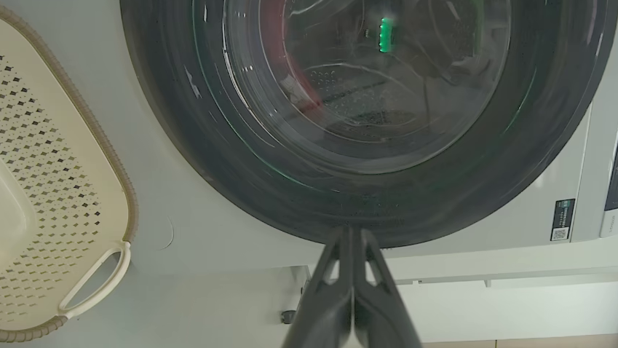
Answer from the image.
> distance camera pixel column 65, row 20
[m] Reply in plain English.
The camera is separated from pixel column 65, row 20 by 0.385 m.
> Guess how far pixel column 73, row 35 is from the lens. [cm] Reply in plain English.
The depth of pixel column 73, row 35 is 39.2 cm.
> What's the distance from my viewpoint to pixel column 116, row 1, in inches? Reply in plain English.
From the viewpoint of this photo, pixel column 116, row 1 is 14.5 in away.
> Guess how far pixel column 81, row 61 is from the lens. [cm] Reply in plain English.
From the lens, pixel column 81, row 61 is about 40.6 cm away.
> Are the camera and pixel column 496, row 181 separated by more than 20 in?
no
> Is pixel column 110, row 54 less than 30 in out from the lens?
yes
